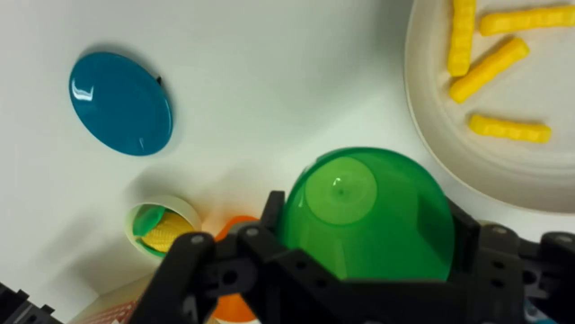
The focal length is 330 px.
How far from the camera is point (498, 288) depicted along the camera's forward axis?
0.08 meters

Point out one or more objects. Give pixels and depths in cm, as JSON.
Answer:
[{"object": "teal lid", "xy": [121, 103], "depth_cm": 29.9}, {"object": "beige plate", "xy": [431, 113], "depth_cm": 24.9}, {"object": "translucent green cup", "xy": [373, 216], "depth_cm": 16.4}, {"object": "small pale bowl", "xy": [182, 204], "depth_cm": 33.0}]

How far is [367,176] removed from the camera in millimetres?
164

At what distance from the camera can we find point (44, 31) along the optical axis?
0.924 feet

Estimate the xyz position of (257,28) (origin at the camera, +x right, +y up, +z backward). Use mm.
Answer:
(-24, 102, -249)

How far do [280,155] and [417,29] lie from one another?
151 mm

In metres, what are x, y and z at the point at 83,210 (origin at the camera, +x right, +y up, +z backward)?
(-0.244, -0.057, -0.392)

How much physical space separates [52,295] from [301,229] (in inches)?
20.94

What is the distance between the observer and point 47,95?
315mm

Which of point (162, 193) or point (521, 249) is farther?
point (162, 193)

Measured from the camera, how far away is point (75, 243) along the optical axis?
0.43m

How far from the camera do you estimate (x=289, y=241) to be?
143 mm

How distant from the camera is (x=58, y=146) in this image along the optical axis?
13.65 inches

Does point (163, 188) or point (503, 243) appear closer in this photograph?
point (503, 243)

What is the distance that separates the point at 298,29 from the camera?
244 millimetres

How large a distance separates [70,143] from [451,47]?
1.185 ft

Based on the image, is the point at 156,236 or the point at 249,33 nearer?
the point at 249,33

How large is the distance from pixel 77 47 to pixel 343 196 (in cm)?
26.7
